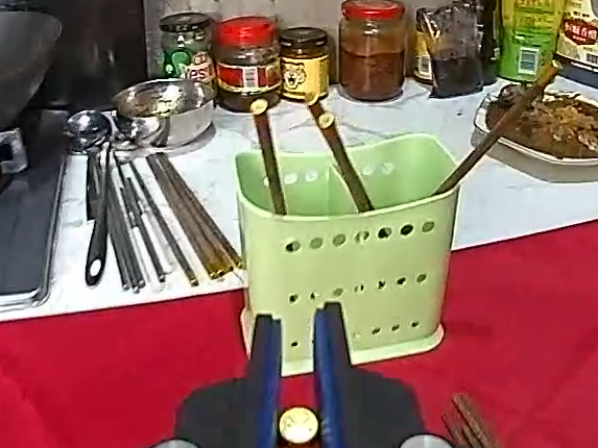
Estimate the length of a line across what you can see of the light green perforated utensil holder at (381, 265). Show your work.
True span ≈ 13.2 cm
Edge pixels: (244, 258), (449, 250)
Span in pixels = √((449 − 244)² + (258 − 250)²) = 205 px
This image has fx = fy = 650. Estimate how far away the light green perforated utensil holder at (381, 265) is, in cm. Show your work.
Depth = focal length × true span ÷ span in pixels = 650 × 13.2 ÷ 205 = 41.9 cm
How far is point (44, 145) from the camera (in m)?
0.743
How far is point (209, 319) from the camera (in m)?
0.479
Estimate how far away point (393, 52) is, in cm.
84.1
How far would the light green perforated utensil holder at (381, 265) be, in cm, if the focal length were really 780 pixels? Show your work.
Depth = focal length × true span ÷ span in pixels = 780 × 13.2 ÷ 205 = 50.2 cm
